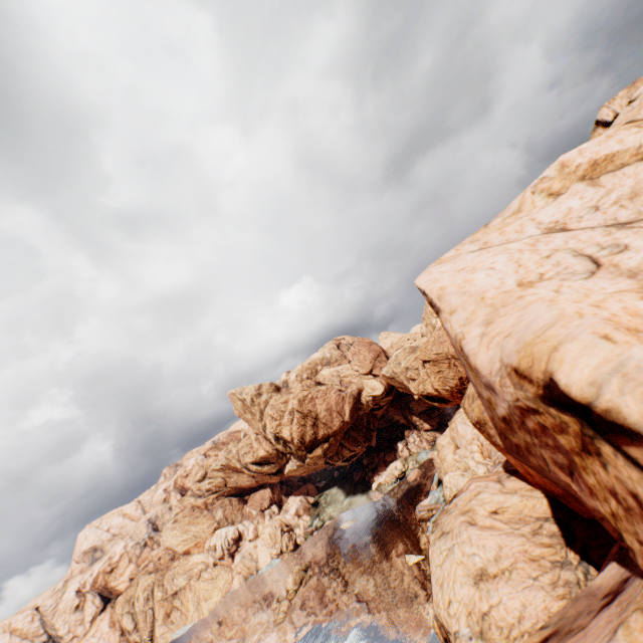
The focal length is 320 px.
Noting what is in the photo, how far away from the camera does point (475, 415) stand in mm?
19375

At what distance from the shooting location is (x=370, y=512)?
7756cm

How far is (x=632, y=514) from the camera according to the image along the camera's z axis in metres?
5.33

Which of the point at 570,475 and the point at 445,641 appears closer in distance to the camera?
the point at 570,475

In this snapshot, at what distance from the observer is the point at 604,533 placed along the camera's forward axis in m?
14.1

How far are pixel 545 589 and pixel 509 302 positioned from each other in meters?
13.8

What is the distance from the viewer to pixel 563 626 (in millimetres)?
7168

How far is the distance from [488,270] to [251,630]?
79905mm

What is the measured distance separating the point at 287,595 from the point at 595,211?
261 ft

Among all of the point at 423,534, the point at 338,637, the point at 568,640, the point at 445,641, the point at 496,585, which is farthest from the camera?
the point at 423,534

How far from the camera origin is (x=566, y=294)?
7887mm

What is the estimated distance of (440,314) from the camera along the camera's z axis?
9.94 metres

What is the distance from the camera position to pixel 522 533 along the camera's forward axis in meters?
16.4

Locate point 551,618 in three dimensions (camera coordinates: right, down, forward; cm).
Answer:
(554, 716, 775)

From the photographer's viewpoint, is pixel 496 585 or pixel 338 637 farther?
pixel 338 637

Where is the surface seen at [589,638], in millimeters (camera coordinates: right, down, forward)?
(4893, 5792, 5875)

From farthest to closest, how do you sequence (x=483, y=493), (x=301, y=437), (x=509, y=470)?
(x=301, y=437), (x=509, y=470), (x=483, y=493)

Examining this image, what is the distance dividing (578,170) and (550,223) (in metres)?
2.58

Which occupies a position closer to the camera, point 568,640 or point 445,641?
point 568,640

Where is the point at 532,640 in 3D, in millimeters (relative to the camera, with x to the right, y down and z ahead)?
(4892, 7379, 7438)

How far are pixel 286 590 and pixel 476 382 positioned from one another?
77218mm

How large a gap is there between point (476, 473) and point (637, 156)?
52724 mm

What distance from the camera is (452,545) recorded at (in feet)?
60.2
